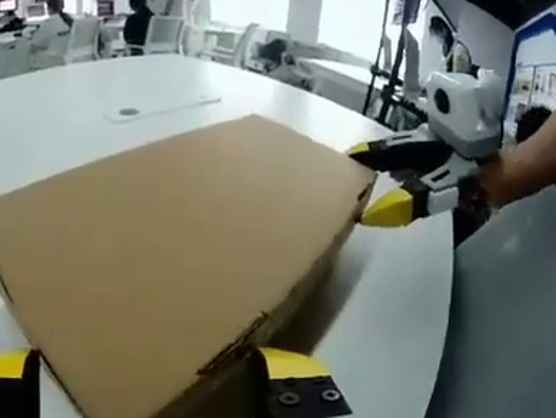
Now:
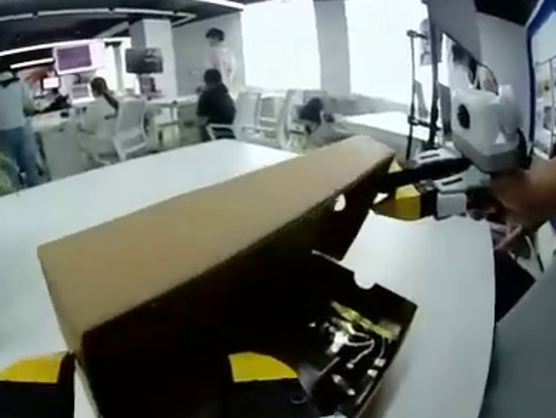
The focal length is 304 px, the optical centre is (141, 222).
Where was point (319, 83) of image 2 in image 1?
[284, 27]
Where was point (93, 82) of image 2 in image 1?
[50, 0]
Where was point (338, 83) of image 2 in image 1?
[304, 31]
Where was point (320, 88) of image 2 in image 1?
[285, 31]
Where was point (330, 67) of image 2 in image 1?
[299, 15]
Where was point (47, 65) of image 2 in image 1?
out of view
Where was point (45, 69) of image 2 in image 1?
out of view
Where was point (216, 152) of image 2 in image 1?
[165, 61]
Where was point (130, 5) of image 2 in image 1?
out of view
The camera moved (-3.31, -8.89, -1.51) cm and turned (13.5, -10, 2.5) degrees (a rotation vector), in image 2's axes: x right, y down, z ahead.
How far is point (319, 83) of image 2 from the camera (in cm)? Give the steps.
In image 1: (284, 27)
Lens distortion: too large to triangulate
Depth ≈ 407.6 cm
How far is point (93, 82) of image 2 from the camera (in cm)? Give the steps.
In image 1: (50, 0)
Lens distortion: too large to triangulate
Depth ≈ 277.2 cm
